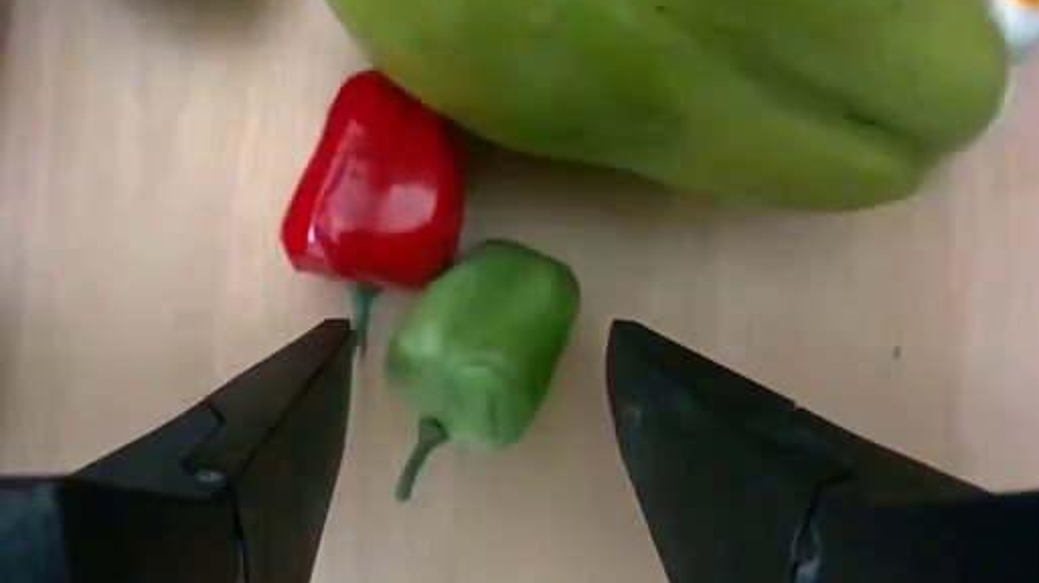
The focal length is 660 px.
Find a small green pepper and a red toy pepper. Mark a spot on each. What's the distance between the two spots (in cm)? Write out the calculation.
Small green pepper: at (483, 337), depth ≈ 10.3 cm
Red toy pepper: at (377, 203), depth ≈ 10.4 cm
Difference in the image plane ≈ 2.7 cm
Depth difference = 10.4 - 10.3 = 0.1 cm
Total distance = sqrt(difference in the image plane^2 + depth difference^2) = sqrt(2.7^2 + 0.1^2) = 2.7 cm
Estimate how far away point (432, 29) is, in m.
0.075
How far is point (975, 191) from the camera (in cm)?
13.1
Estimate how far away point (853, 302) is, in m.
0.128
